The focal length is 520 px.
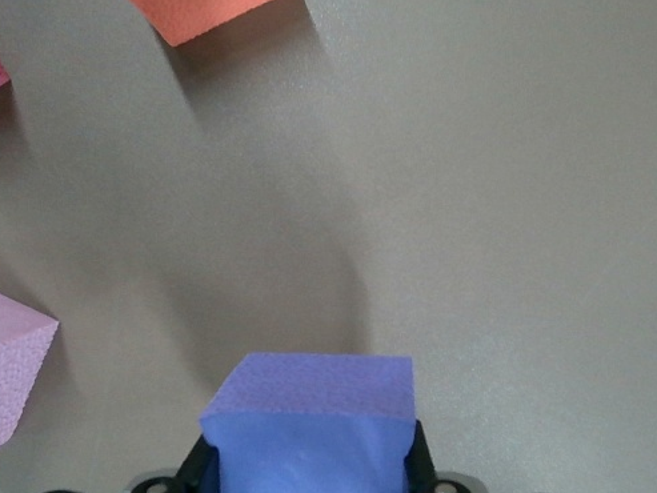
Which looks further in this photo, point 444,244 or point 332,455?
point 444,244

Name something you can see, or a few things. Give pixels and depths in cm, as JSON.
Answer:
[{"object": "purple cube", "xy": [308, 456], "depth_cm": 13.0}]

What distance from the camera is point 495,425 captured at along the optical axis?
229 mm

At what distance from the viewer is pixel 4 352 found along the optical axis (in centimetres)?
19.5

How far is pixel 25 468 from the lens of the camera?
0.766 feet

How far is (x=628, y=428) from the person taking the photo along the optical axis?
22.9 centimetres

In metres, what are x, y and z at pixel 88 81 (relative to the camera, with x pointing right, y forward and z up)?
(-0.100, 0.222, 0.069)

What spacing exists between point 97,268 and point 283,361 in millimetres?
106

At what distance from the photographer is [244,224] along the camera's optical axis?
0.225 metres

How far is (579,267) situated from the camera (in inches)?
8.83

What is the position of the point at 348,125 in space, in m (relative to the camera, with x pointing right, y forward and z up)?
(0.009, 0.222, 0.051)

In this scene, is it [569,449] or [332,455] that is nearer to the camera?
[332,455]

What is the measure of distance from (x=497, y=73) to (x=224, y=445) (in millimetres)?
182

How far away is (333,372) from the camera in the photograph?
0.161m

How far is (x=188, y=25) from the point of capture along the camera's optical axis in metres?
0.208

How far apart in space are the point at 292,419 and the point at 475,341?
4.81 inches

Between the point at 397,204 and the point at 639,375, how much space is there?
0.136 metres
